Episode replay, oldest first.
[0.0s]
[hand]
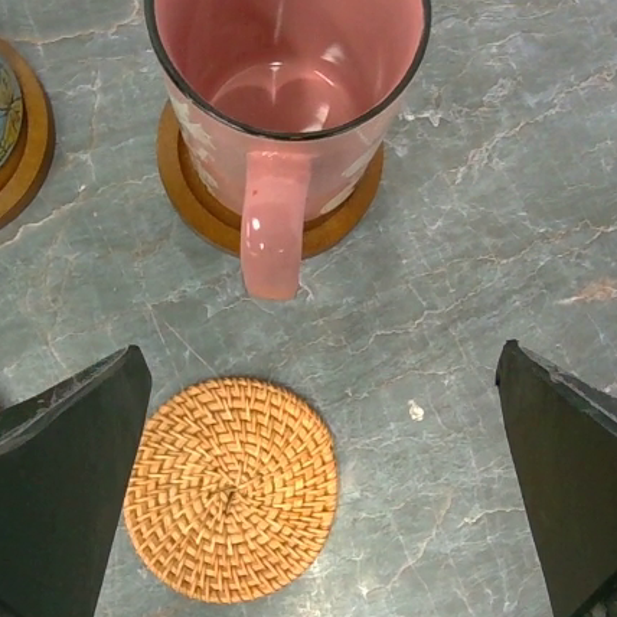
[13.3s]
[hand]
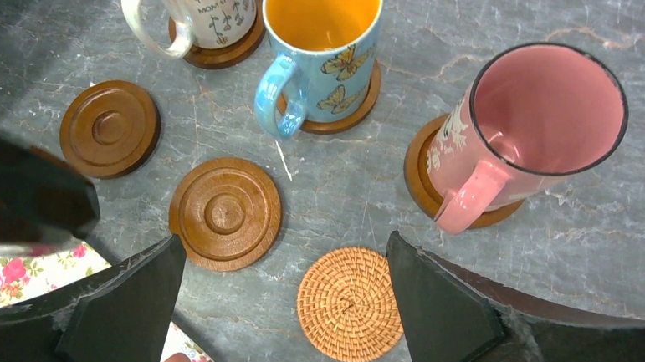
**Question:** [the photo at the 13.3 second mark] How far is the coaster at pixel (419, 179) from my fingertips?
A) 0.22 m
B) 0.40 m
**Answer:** A

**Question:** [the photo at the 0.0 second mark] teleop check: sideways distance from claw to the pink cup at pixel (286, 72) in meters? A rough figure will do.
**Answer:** 0.02 m left

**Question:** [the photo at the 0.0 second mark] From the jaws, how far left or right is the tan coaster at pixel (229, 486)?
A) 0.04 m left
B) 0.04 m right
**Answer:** A

